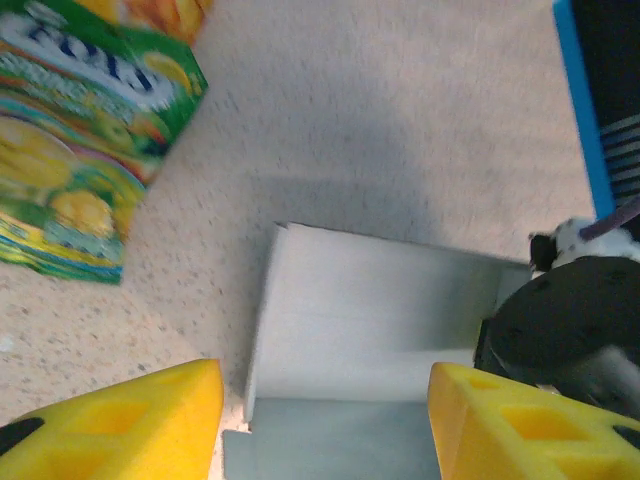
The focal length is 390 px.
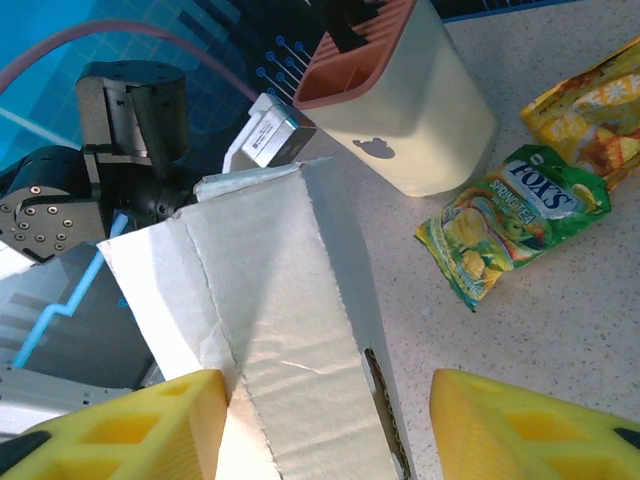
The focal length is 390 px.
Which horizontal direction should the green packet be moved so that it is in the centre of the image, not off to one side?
Left
